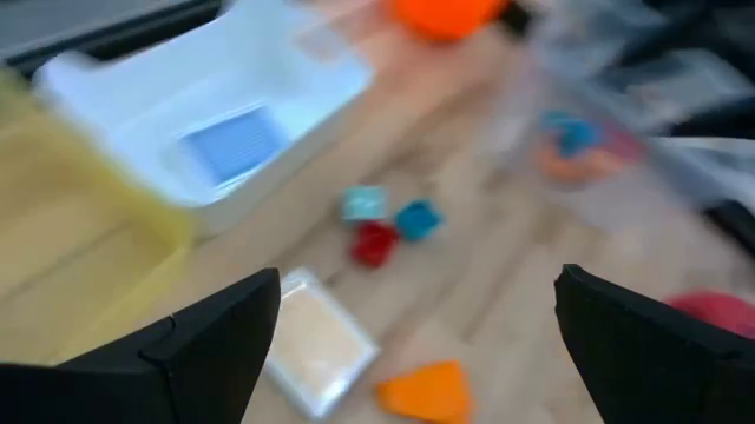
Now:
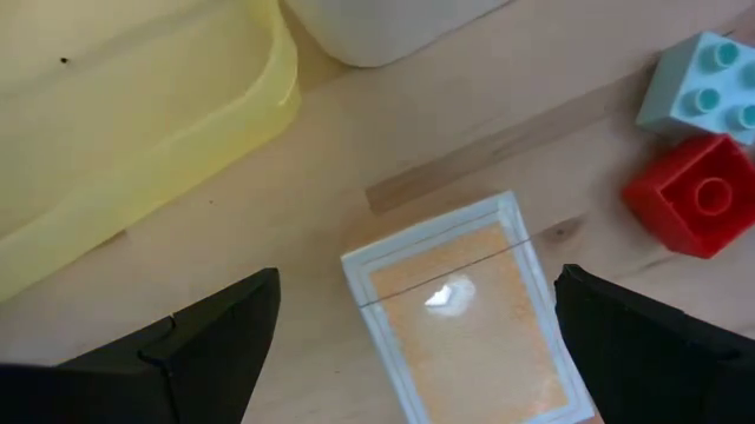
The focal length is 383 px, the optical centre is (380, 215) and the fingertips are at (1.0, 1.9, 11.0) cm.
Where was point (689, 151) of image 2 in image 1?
[366, 227]
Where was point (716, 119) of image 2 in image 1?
[370, 212]
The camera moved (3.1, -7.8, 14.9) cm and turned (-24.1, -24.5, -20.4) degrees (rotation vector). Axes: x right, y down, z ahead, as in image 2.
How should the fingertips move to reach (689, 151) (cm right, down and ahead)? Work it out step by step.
In image 1: (366, 227)
Lens distortion: small
Corrected for the turn = (366, 227) rotated by (24.1, 24.5, 20.4) degrees = (572, 79)
Shift in x = 572 - 689 = -117 px
Pixels from centre = 572 - 380 = 192 px
Depth = (focal length * move right - pixels from centre * move ahead) / shift = (383 * 3.1 - 192 * 14.9) / (-117) = (1187.3 - 2860.8) / (-117) = -1673.5 / (-117) = 14.3 cm
Right of the camera ~ 11.7 cm
Down from the camera ~ -2.4 cm
From the fingertips = (right, down, depth) - fingertips = (11.7, -2.4, 14.3) - (1.0, 1.9, 11.0) = (10.7, -4.3, 3.3) cm
Between the fingers? no
